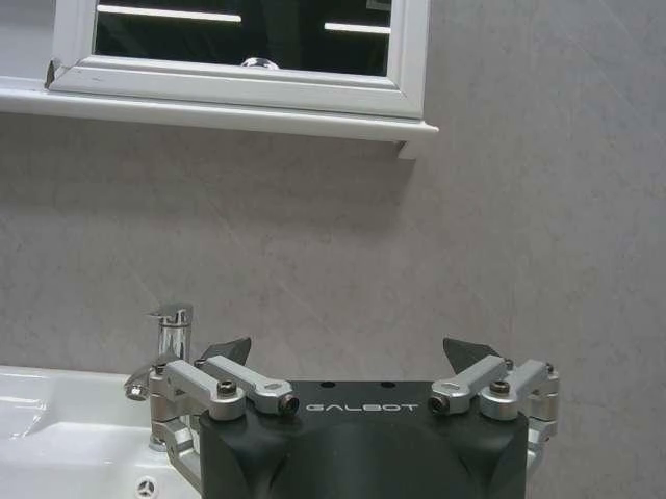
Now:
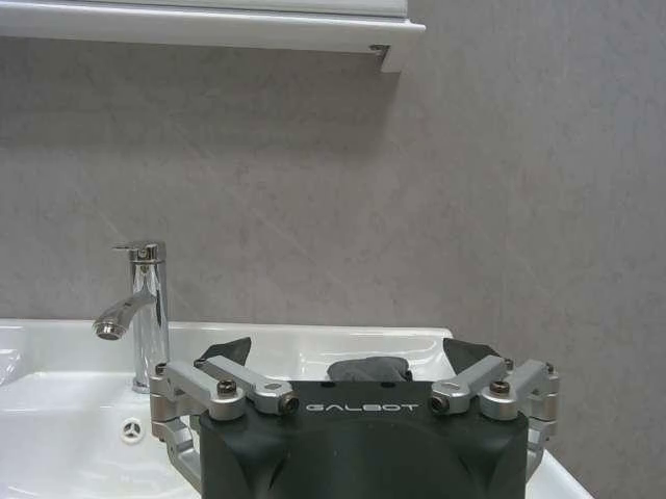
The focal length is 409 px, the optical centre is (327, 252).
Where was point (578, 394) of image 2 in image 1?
[586, 477]
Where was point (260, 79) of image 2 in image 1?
[288, 161]
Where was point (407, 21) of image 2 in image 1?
[422, 122]
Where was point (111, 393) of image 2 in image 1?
[129, 449]
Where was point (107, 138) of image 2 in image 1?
[147, 207]
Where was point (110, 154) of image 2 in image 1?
[149, 221]
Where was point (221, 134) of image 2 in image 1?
[249, 208]
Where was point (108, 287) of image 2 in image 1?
[134, 343]
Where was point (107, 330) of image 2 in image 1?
[136, 391]
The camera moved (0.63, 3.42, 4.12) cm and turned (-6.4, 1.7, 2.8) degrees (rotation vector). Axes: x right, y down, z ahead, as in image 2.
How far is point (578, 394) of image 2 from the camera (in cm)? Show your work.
In image 1: (586, 477)
Lens distortion: small
Corrected for the turn = (586, 477) rotated by (6.4, -1.7, -2.8) degrees = (566, 406)
Shift in x = 566 − 578 = -12 px
Pixels from centre = 566 − 327 = 239 px
Depth = (focal length × move right − pixels from centre × move ahead) ÷ shift = (409 × 0.63 − 239 × 4.12) ÷ (-12) = (257.67 − 984.68) ÷ (-12) = -727.01 ÷ (-12) = 60.6 cm
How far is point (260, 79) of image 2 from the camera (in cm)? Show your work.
In image 1: (288, 161)
Lens distortion: small
Corrected for the turn = (288, 161) rotated by (6.4, -1.7, -2.8) degrees = (269, 114)
Shift in y = 114 − 79 = 35 px
Pixels from centre = 114 − 252 = -138 px
Depth = (focal length × move down − pixels from centre × move ahead) ÷ shift = (409 × 3.42 − (-138) × 4.12) ÷ 35 = (1398.78 − (-568.56)) ÷ 35 = 1967.34 ÷ 35 = 56.2 cm
